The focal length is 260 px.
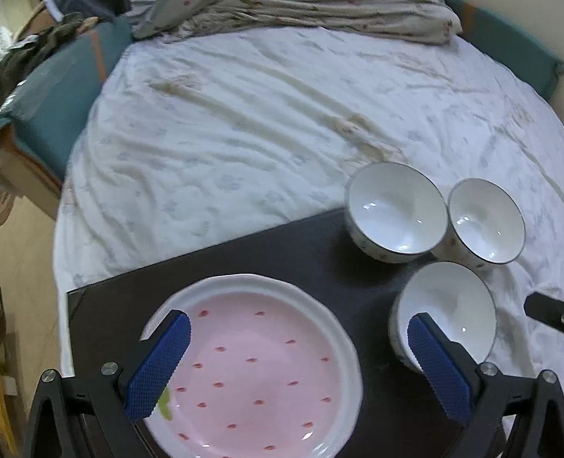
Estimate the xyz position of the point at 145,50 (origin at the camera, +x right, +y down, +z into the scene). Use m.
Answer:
(-0.510, -0.657, 0.674)

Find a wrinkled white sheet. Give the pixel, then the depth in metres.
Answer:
(256, 112), 0.397 metres

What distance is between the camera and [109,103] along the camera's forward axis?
1.497ft

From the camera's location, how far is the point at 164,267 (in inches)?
10.97

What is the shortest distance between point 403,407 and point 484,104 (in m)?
0.64

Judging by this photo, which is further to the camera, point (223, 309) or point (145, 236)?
point (145, 236)

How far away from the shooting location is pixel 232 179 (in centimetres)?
33.8

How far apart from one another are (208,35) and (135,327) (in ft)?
2.98

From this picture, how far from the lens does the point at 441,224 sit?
0.23 metres

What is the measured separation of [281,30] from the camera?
621 millimetres

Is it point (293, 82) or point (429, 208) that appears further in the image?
point (293, 82)

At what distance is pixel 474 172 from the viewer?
30.6 centimetres

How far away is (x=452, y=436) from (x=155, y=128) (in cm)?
62.3

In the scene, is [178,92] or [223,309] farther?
[178,92]

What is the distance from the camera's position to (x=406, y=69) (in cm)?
46.1

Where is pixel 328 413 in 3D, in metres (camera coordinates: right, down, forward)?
(0.037, 0.155, 0.172)

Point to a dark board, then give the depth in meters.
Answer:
(256, 251), 0.285 meters

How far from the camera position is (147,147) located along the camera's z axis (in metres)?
0.38

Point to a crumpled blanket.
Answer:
(296, 3)

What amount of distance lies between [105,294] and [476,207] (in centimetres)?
50.0
